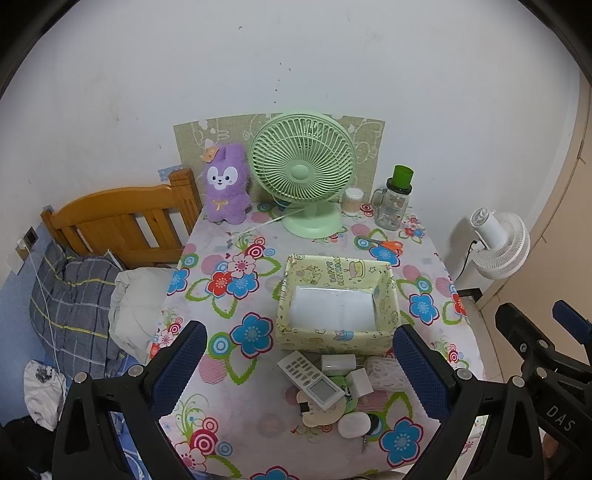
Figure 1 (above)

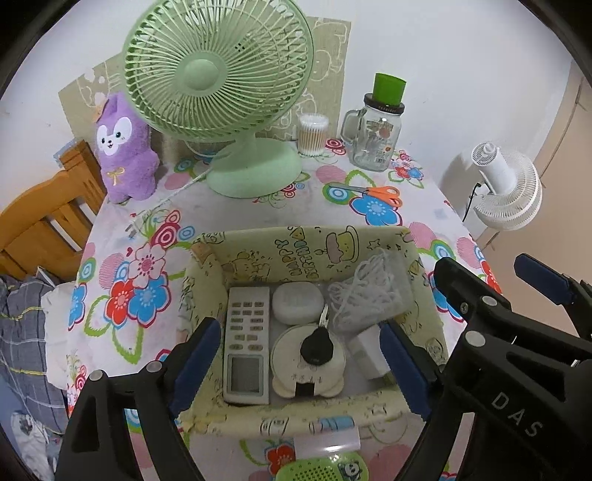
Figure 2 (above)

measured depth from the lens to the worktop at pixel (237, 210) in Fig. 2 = 33.3 cm.
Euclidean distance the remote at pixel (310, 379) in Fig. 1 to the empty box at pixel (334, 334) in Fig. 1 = 9.1 cm.
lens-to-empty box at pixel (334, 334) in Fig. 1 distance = 31.7 cm.
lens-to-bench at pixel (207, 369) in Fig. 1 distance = 36.2 cm.
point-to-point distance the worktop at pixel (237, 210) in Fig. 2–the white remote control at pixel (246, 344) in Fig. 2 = 20.7 cm.
